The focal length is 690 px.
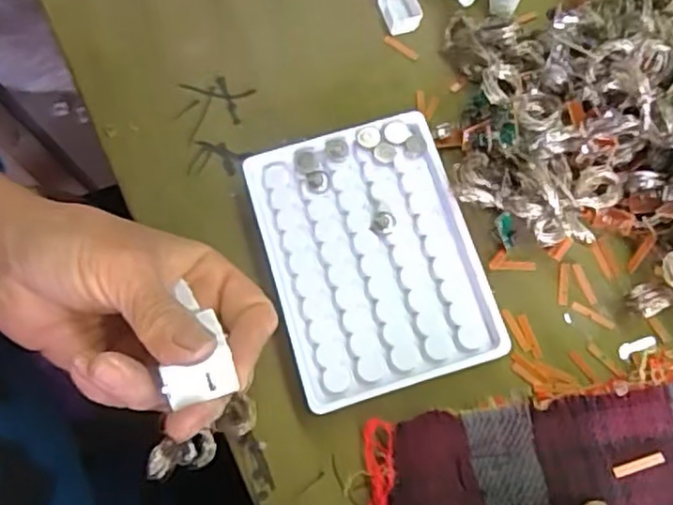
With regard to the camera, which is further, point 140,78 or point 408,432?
point 140,78

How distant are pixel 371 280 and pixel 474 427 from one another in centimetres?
8.1

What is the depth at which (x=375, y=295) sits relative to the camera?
320 mm

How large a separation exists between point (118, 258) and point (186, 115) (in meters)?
0.126

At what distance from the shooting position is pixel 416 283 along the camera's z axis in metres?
0.320

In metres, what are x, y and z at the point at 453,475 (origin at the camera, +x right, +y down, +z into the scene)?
(0.051, 0.095, 0.290)

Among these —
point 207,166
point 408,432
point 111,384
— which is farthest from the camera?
point 207,166

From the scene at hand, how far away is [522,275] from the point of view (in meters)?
0.330

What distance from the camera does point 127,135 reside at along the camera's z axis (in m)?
0.370

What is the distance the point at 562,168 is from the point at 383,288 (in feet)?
0.341

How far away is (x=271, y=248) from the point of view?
1.084 ft

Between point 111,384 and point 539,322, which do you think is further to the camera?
point 539,322

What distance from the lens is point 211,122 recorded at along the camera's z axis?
37.0 centimetres

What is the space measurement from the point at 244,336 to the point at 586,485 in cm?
15.7

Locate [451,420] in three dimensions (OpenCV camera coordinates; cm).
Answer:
(5.1, 7.3, 29.7)

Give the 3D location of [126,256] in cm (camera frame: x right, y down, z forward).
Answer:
(-8.2, 0.2, 27.4)

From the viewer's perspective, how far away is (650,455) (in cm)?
28.4

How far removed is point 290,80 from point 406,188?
0.098 m

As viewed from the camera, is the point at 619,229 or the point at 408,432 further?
the point at 619,229

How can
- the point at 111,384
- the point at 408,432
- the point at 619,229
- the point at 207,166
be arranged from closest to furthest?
the point at 111,384, the point at 408,432, the point at 619,229, the point at 207,166

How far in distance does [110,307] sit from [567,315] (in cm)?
20.5

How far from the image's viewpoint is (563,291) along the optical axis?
326 mm

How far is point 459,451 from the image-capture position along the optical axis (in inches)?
11.49
